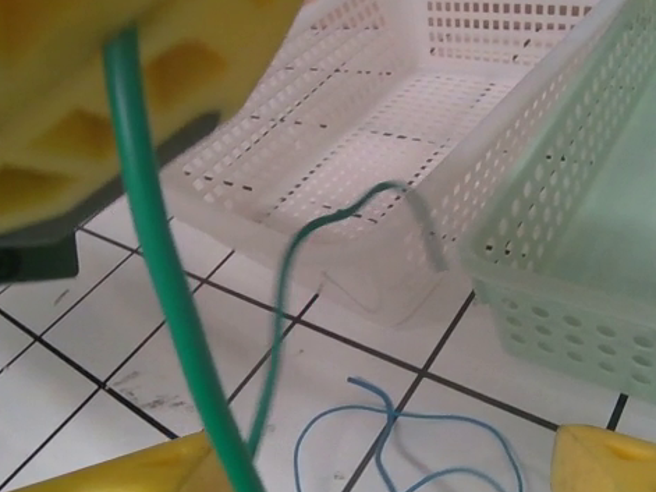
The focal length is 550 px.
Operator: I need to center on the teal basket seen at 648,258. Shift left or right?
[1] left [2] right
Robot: [2] right
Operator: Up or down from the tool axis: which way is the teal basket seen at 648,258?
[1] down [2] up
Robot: [1] down
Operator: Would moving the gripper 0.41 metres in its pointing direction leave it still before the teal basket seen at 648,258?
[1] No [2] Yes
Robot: [1] No
